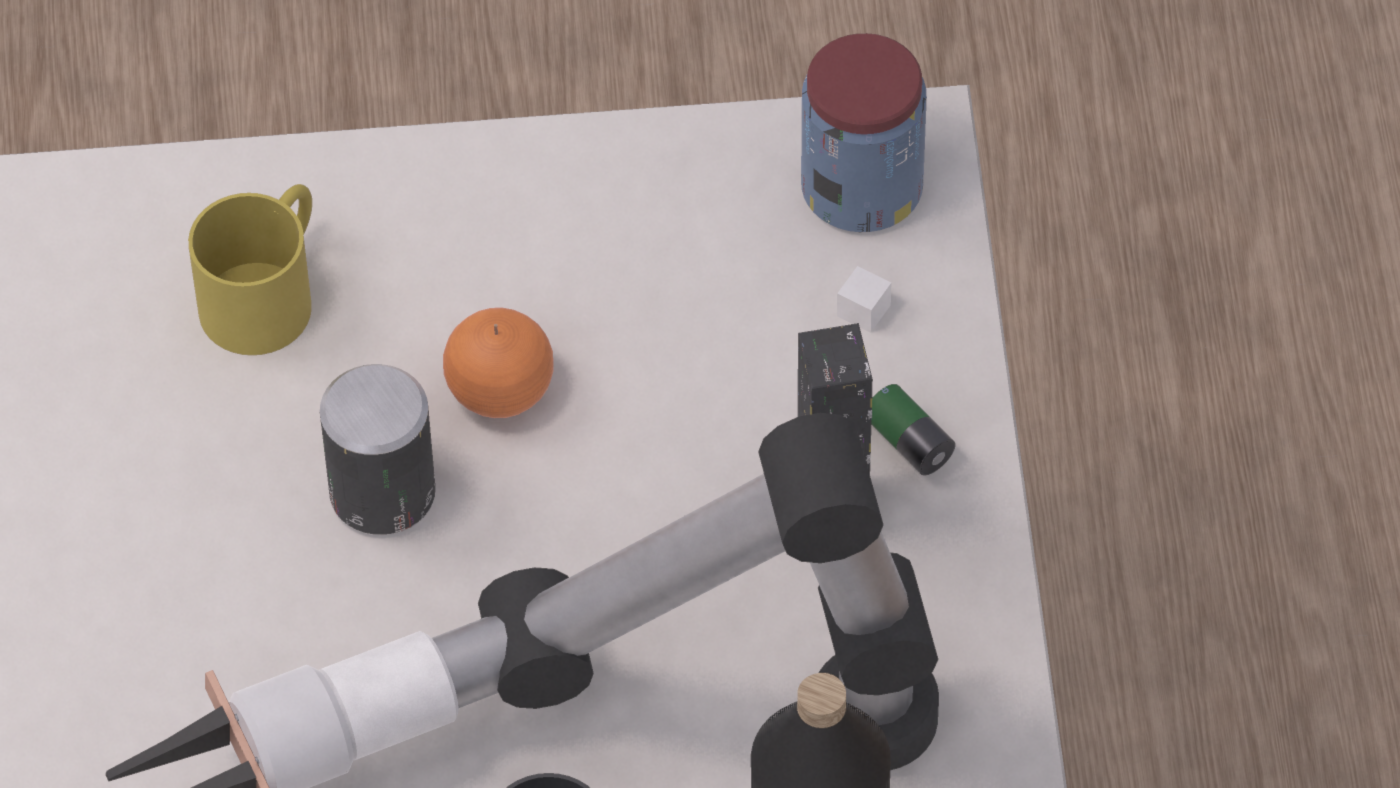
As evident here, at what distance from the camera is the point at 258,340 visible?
12.931ft

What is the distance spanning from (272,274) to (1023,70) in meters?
1.227

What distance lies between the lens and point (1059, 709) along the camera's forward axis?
4664mm

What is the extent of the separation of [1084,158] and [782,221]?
1.013 m

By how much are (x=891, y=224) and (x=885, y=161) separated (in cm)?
7.9

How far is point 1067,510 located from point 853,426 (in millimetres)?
1260

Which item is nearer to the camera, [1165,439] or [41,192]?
[41,192]

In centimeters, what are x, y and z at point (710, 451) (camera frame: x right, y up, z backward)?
(0.7, -4.0, -390.6)

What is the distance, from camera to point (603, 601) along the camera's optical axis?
3.653 meters

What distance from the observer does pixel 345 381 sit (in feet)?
12.498

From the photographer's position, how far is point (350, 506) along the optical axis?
3845mm

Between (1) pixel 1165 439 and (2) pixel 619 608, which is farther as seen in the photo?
(1) pixel 1165 439

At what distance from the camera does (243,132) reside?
5011 millimetres

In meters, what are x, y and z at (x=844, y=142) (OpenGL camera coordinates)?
(0.101, 0.177, -3.919)

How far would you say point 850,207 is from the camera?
3.981 m

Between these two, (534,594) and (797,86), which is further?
(797,86)

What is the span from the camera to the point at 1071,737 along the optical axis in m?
4.649
